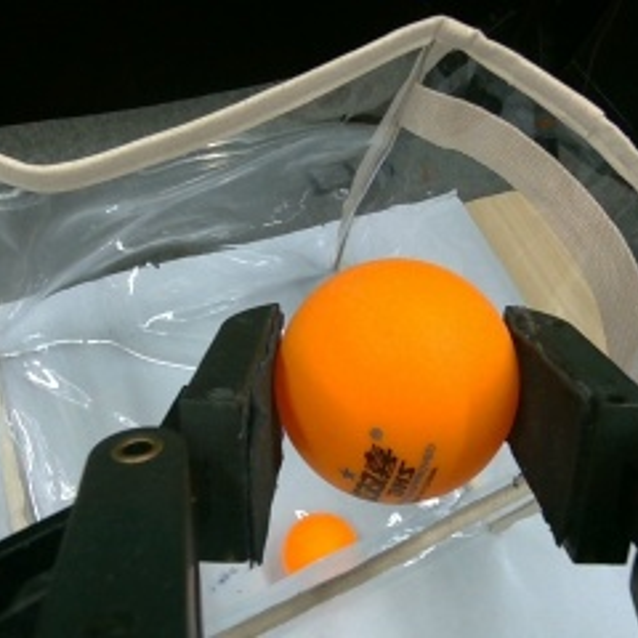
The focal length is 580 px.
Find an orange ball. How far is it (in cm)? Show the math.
Pixel: (320, 535)
Opposite edges: (281, 552), (346, 521)
Size in pixels = √((346 - 281)² + (552 - 521)²) = 72 px
True size ≈ 3.7 cm
Depth = focal length · true size / size in pixels = 580 · 3.7 / 72 = 29.8 cm
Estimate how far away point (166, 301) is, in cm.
37.7
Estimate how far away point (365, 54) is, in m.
0.21
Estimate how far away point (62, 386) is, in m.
0.34
